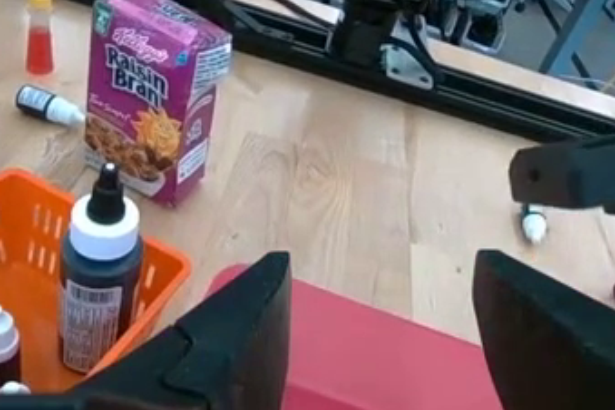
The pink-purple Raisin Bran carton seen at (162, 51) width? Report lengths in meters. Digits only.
0.08
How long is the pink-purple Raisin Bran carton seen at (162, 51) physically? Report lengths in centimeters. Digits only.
12
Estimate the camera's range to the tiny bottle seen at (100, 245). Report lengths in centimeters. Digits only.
24
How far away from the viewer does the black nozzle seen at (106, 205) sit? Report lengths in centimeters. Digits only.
23
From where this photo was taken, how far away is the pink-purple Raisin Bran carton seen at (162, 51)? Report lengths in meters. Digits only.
0.33
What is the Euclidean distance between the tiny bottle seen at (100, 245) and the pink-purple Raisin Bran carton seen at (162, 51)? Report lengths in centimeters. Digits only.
13
